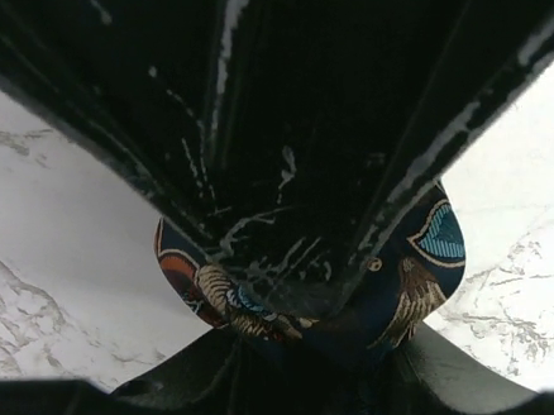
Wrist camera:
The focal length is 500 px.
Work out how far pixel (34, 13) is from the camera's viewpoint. 4.7 centimetres
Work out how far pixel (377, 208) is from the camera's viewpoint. 6.1 centimetres
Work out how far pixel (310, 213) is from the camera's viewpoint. 6.4 centimetres
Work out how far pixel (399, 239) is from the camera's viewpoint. 10.2 centimetres
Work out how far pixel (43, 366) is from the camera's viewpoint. 16.6 centimetres
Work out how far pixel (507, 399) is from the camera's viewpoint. 6.3 centimetres
